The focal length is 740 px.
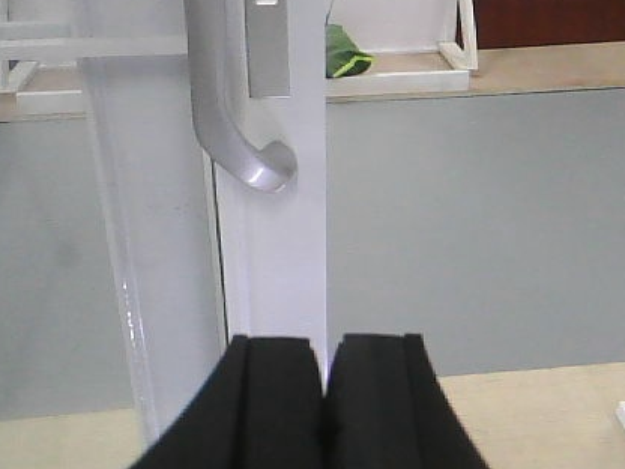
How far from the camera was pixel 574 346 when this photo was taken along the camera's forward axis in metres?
1.556

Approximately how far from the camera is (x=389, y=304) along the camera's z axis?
1.692 meters

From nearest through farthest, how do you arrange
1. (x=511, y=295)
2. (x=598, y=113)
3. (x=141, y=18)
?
(x=141, y=18) < (x=511, y=295) < (x=598, y=113)

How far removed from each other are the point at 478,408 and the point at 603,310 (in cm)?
47.8

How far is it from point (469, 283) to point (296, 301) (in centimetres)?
125.8

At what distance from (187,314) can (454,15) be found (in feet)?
9.624

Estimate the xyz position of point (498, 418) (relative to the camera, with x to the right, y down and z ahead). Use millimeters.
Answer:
(330, 327, 1339)

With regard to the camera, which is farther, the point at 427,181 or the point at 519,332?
the point at 427,181

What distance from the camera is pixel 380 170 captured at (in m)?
2.287

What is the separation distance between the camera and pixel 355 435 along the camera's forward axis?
0.088 metres

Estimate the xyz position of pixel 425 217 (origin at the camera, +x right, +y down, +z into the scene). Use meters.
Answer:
(0.313, -0.047, 2.037)

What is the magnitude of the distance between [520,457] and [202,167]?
961 mm

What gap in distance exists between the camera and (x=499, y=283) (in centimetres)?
175.7

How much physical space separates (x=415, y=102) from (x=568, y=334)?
4.550 ft

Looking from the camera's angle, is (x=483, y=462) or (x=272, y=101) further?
(x=272, y=101)

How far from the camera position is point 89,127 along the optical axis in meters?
0.487

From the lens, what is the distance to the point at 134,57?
456mm

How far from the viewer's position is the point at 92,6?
43.7 cm

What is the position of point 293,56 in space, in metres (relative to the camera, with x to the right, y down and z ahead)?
(-0.011, -0.107, 0.442)

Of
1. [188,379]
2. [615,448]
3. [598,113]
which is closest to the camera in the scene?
[188,379]

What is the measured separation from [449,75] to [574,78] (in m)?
0.537

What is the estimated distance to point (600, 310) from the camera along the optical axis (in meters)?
1.661

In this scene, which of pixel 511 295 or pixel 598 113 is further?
pixel 598 113
